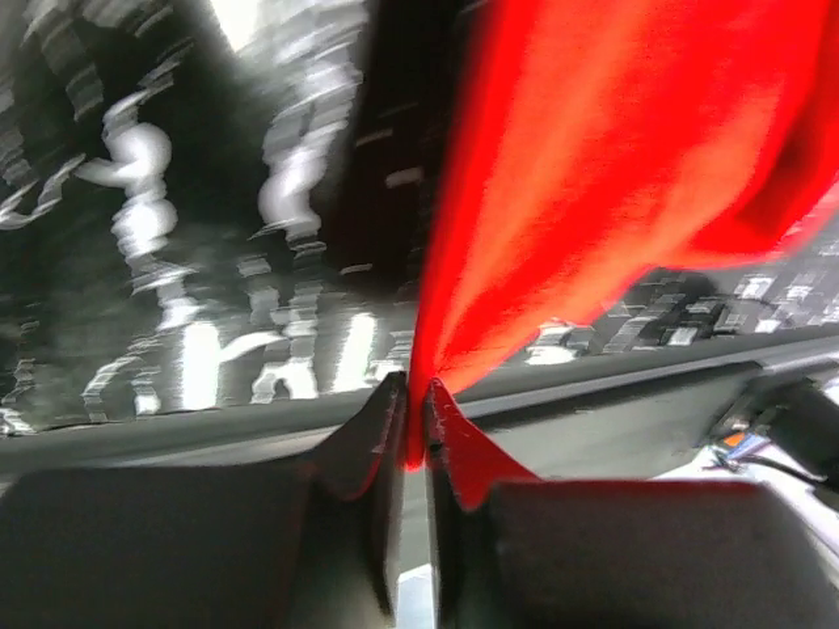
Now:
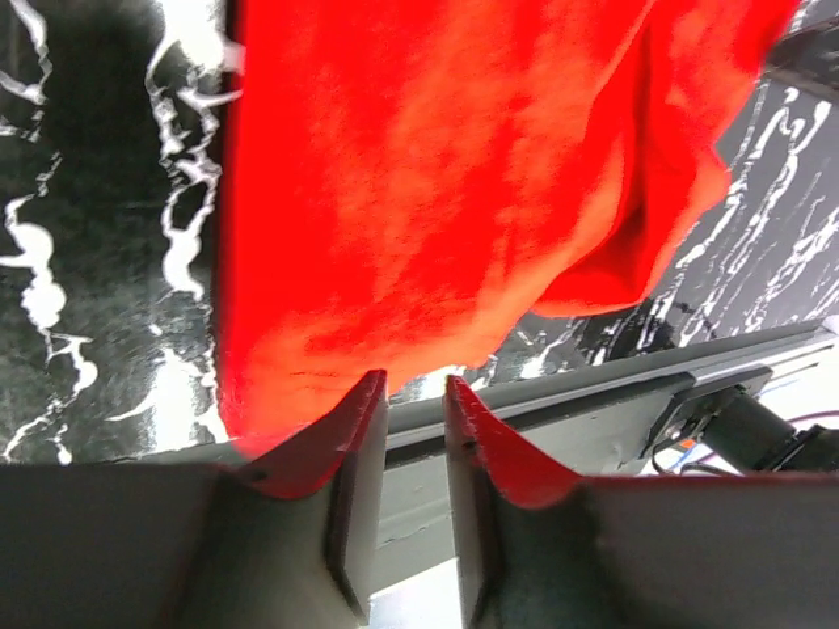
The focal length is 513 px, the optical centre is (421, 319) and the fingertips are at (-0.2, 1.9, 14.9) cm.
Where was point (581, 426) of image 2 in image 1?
[646, 409]
